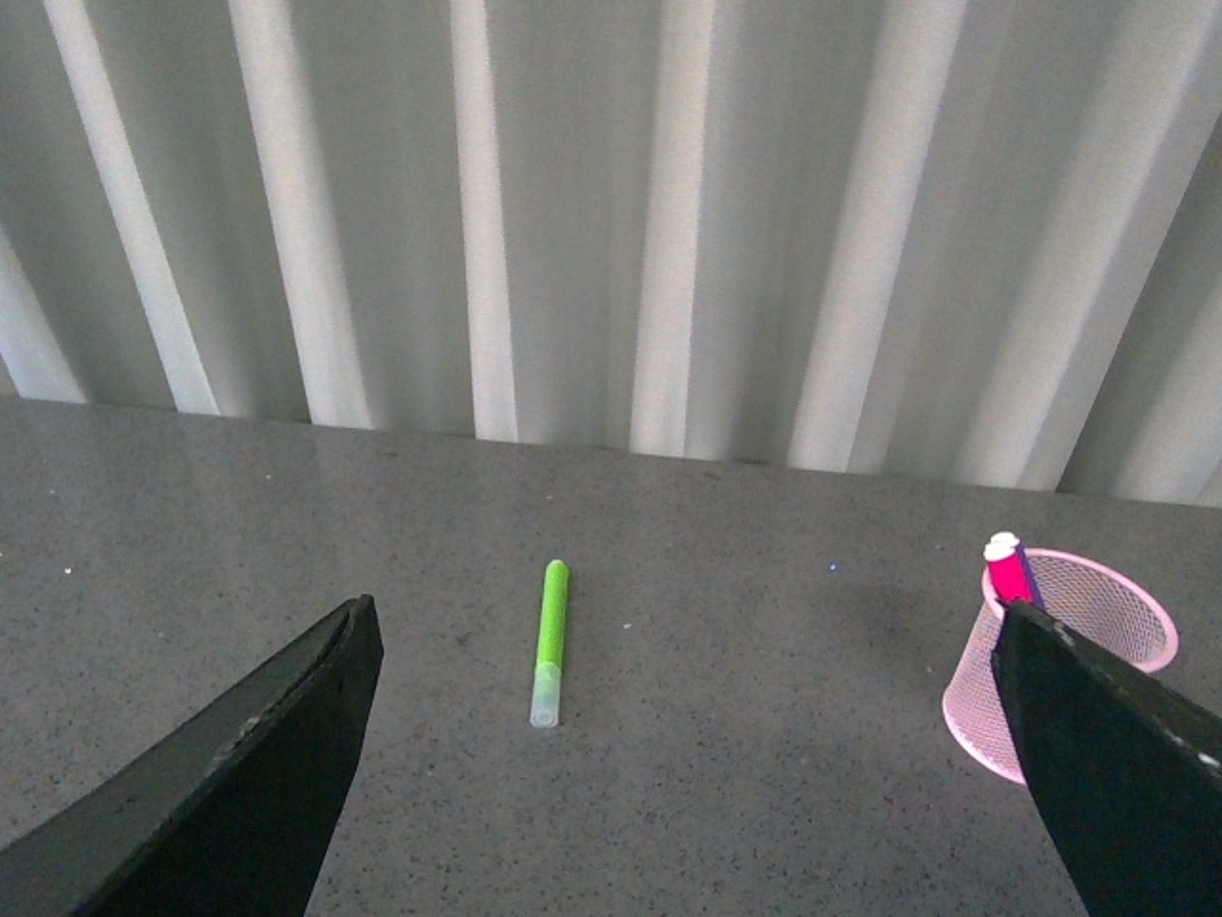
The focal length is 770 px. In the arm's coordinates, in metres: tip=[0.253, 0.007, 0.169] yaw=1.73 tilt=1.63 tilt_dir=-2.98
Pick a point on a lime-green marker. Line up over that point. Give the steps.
Lime-green marker: pixel (545, 702)
Going straight down, the gripper lands: below the image
Gap right in the image: about -0.039 m
Gap up in the image: about 0.249 m
Image right, in the arm's axes = (cos(yaw), sin(yaw)) = (cos(1.73), sin(1.73)) = (-0.159, 0.987)
Image up, in the arm's axes = (-sin(yaw), cos(yaw)) = (-0.987, -0.159)
Move = gap right * image right + gap up * image up = -0.039 * (-0.159, 0.987) + 0.249 * (-0.987, -0.159) = (-0.240, -0.078) m
Target = tip + move = (0.253, 0.007) + (-0.240, -0.078) = (0.013, -0.071) m
Distance to move = sqrt((-0.240)^2 + (-0.078)^2) = 0.252 m
Lined up already (within 0.02 m)? 0.252 >= 0.02, so no
